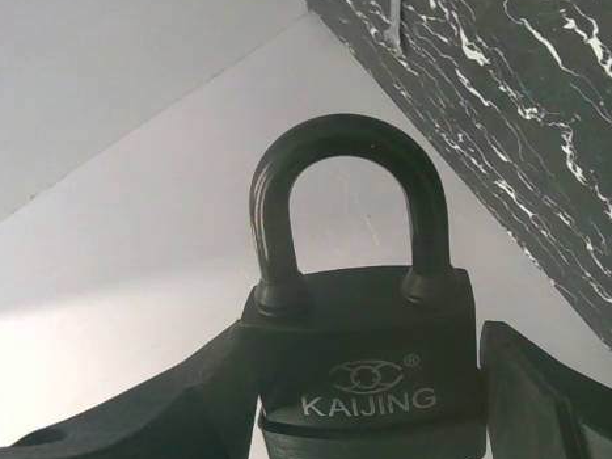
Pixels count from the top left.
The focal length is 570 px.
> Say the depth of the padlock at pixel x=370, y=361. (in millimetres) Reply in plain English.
The camera is separated from the padlock at pixel x=370, y=361 by 130 mm.
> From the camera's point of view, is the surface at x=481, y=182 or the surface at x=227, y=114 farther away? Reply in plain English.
Between the surface at x=227, y=114 and the surface at x=481, y=182, the greater distance from the camera belongs to the surface at x=227, y=114.
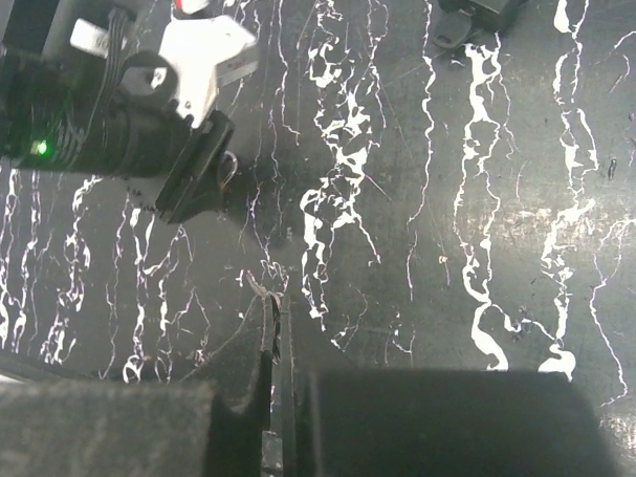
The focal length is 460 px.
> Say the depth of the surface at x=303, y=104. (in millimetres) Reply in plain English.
The camera is separated from the surface at x=303, y=104 by 414 mm.
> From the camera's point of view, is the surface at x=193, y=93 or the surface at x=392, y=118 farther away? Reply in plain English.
Between the surface at x=392, y=118 and the surface at x=193, y=93, the greater distance from the camera belongs to the surface at x=392, y=118.
